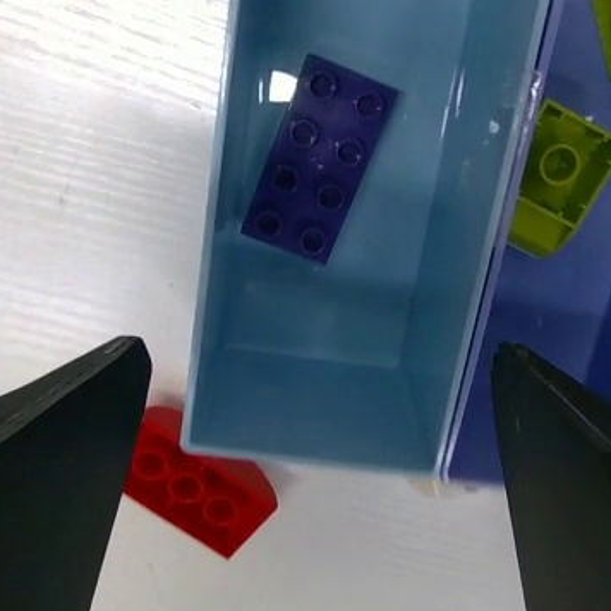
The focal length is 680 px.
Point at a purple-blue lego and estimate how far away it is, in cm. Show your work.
Pixel: (335, 115)
Edge pixels: (280, 247), (353, 73)
Size in the image = √((353 − 280)² + (247 − 73)²) = 189 px
True size ≈ 6.2 cm
Distance = focal length × true size / size in the image = 680 × 6.2 / 189 = 22.3 cm
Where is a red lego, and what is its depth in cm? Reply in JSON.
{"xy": [218, 498], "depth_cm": 25.2}
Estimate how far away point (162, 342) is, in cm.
25.4
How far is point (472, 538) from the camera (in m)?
0.288
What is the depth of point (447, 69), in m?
0.225
